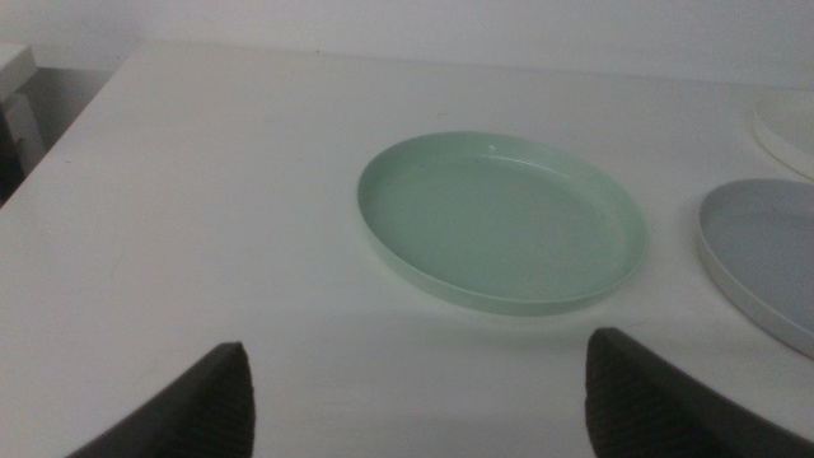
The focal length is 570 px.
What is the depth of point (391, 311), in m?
0.311
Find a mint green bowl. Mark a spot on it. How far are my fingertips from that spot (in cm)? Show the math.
Where the fingertips would meet: at (431, 370), depth ≈ 11.9 cm
Mint green bowl: at (506, 228), depth ≈ 37.5 cm
Forward = object depth - fingertip depth = 37.5 - 11.9 = 25.6 cm
Right of the fingertips ≈ 5.7 cm
Down from the fingertips ≈ -3.1 cm
Total distance = sqrt(forward^2 + right^2 + down^2) = sqrt(25.6^2 + 5.7^2 + (-3.1)^2) = 26.4 cm
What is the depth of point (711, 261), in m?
0.353
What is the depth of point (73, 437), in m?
0.237
